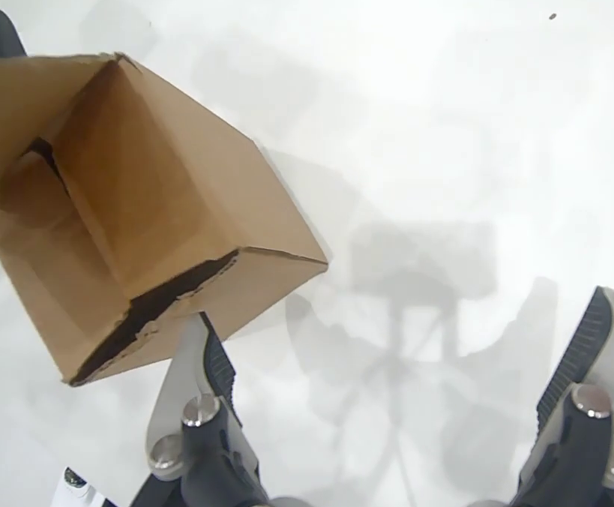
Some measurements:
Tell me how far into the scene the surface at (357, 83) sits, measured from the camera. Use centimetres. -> The depth is 19.1 centimetres.
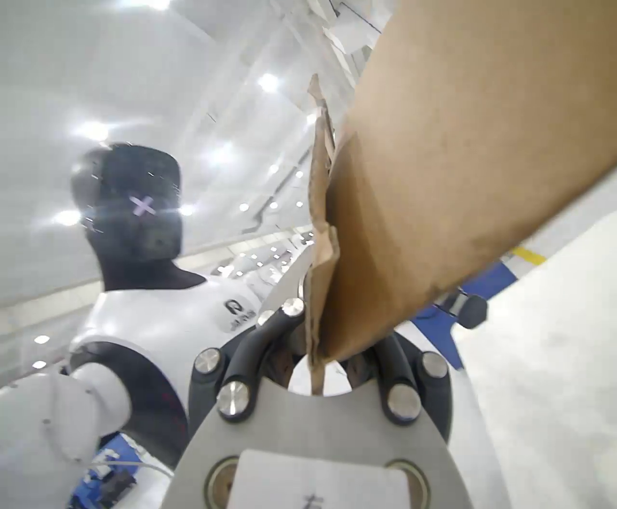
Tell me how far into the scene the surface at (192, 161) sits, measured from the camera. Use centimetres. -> The depth is 376.7 centimetres.
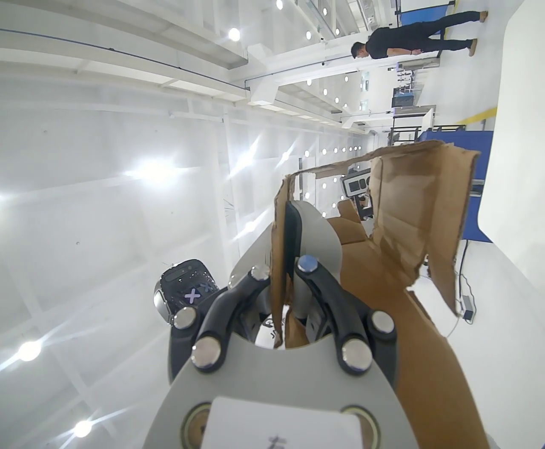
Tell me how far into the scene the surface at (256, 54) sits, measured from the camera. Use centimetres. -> The depth is 383.0 centimetres.
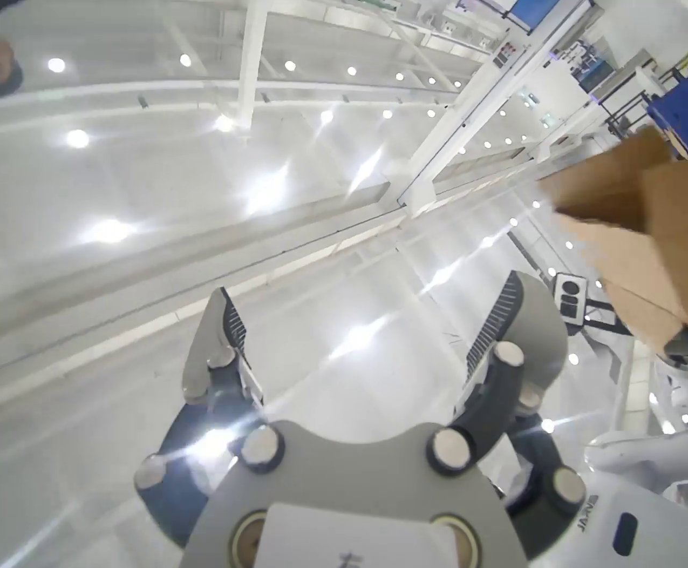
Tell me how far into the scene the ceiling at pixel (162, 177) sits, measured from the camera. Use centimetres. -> The depth is 307.7 centimetres.
